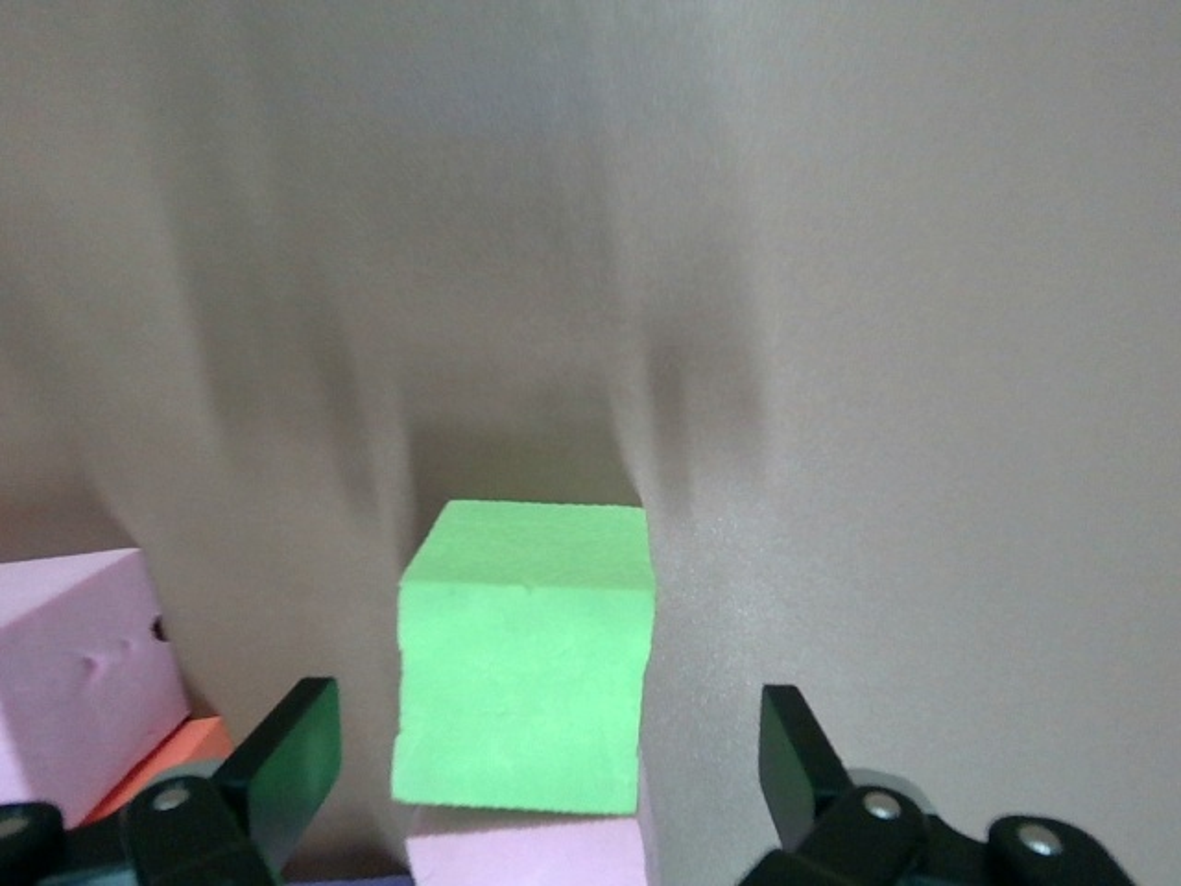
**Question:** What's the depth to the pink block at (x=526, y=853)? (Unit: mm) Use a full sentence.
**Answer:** Along the camera's viewing axis, the pink block at (x=526, y=853) is 171 millimeters out.

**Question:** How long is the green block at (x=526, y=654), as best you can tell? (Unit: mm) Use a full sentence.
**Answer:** The estimated length of the green block at (x=526, y=654) is 80 millimeters.

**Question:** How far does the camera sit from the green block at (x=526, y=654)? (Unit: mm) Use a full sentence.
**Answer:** The green block at (x=526, y=654) lies at roughly 154 millimeters from the camera.

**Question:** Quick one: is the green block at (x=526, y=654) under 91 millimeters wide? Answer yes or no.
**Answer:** yes

